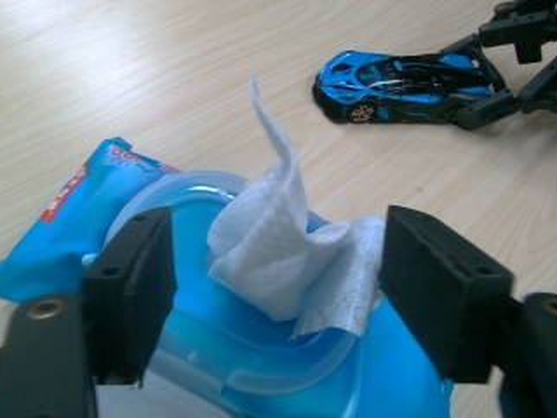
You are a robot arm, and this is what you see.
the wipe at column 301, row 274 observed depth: 119 millimeters
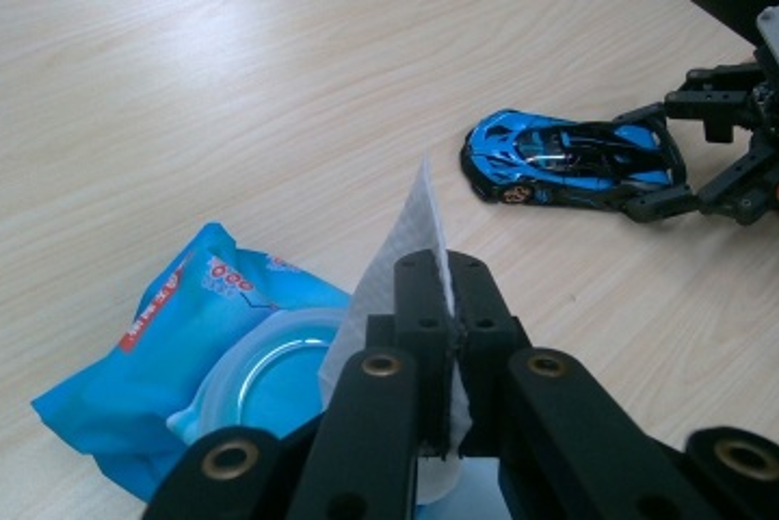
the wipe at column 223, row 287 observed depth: 182 millimeters
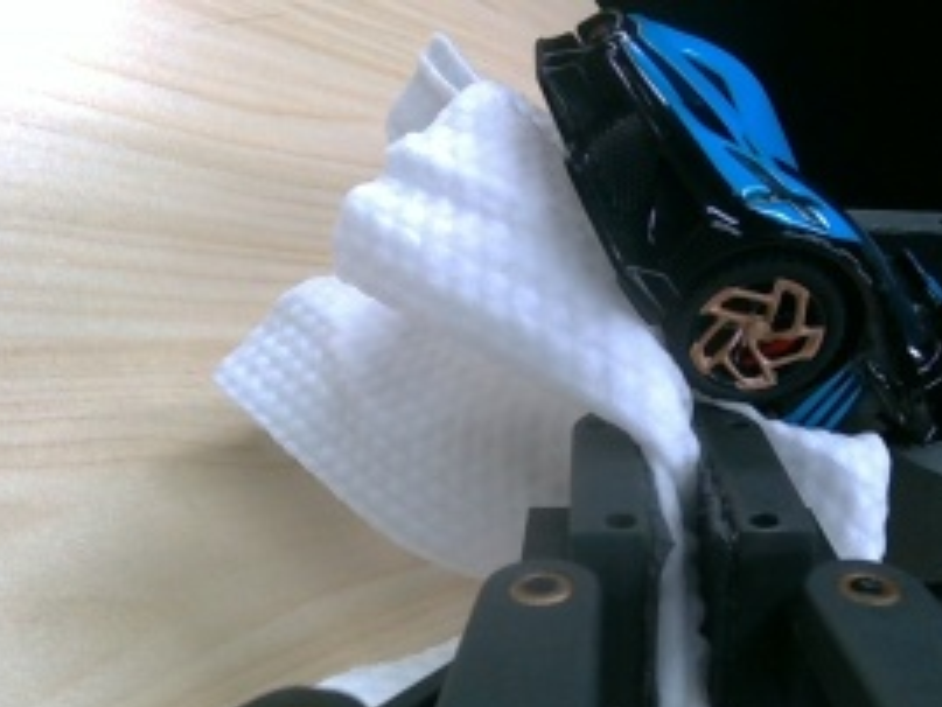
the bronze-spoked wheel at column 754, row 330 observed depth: 102 millimeters
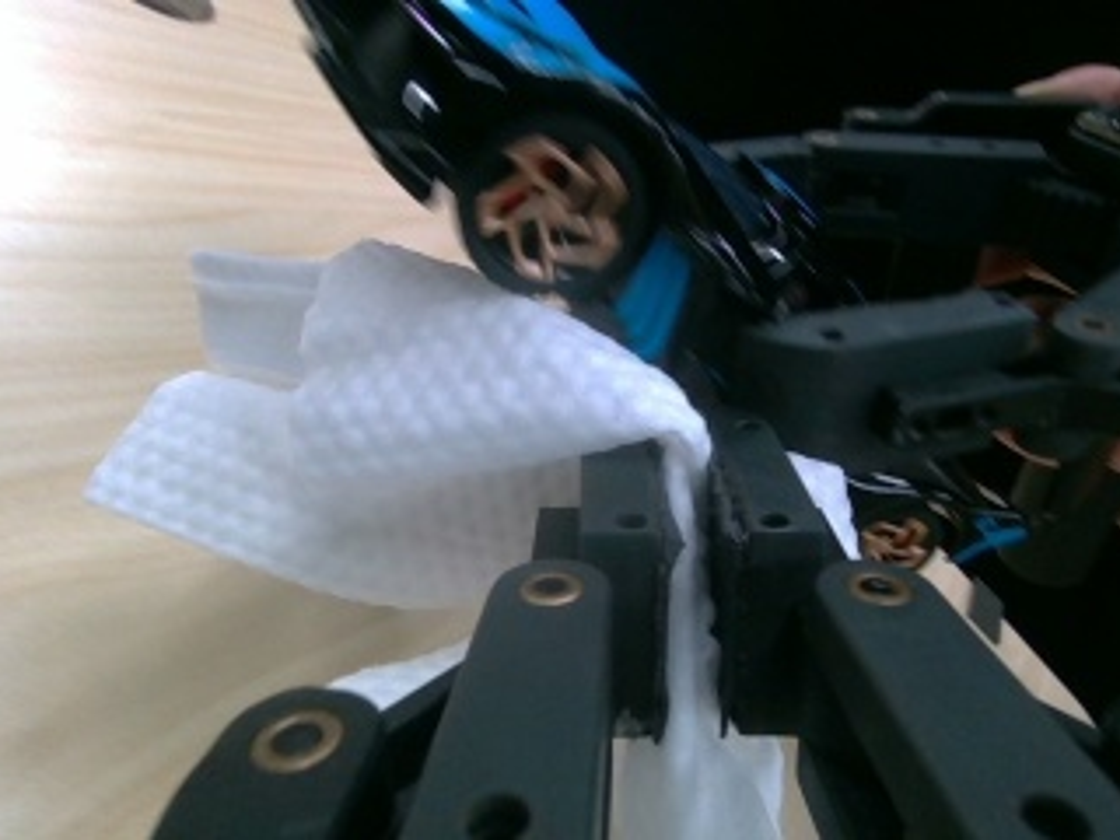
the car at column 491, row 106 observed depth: 83 millimeters
